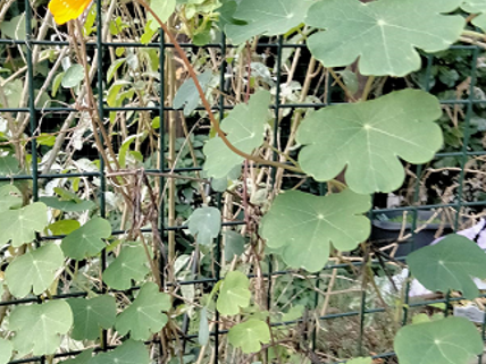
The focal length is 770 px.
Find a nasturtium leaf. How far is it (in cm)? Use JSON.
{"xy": [385, 28], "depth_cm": 44.9}
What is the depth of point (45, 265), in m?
0.521
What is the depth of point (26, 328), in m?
0.522
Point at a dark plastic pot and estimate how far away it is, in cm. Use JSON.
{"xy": [395, 230], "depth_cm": 122.0}
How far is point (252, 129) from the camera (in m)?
0.513
